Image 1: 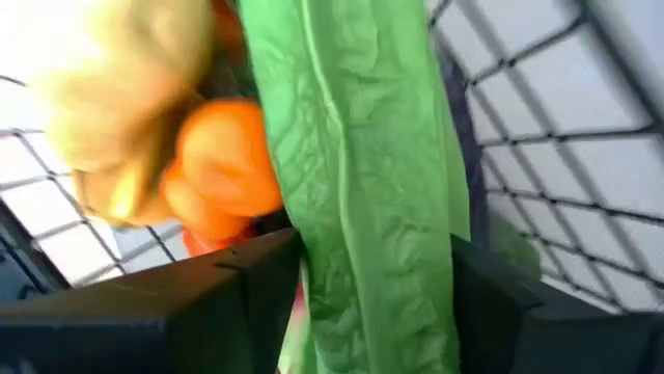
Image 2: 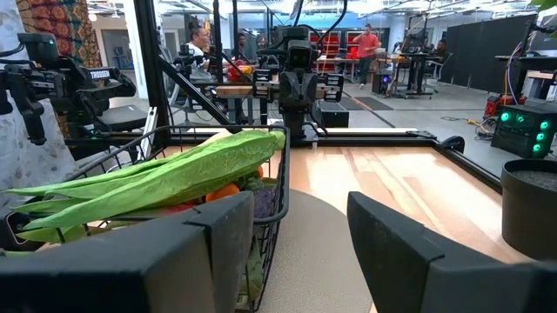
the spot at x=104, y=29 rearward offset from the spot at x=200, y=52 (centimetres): 159
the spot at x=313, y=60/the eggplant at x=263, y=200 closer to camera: eggplant at x=263, y=200
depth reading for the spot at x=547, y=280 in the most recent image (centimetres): 4
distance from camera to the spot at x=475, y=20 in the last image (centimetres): 423
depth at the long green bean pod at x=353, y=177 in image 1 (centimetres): 8
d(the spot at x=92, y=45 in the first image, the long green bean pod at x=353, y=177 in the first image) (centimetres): 9
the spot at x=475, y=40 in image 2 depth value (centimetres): 414
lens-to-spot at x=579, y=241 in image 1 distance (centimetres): 19
